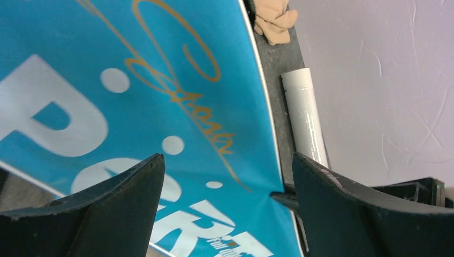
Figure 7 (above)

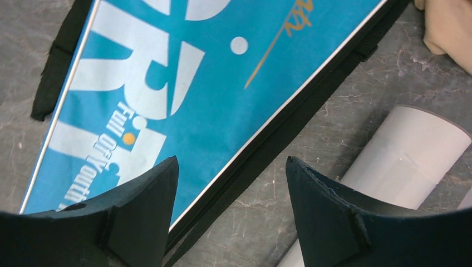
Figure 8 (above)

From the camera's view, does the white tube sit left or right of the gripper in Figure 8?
right

